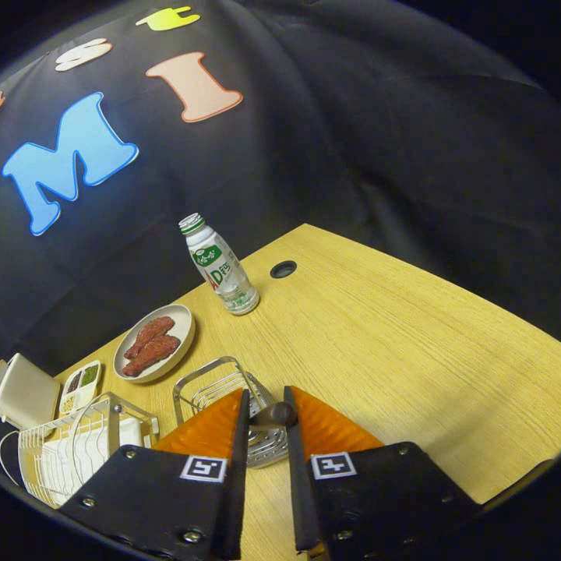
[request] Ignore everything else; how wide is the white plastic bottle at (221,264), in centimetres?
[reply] 5.9 centimetres.
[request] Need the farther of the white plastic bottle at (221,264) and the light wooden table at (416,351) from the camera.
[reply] The white plastic bottle.
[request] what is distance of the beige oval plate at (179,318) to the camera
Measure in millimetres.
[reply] 481 millimetres.
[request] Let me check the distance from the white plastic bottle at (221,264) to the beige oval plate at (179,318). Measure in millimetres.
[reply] 191 millimetres.
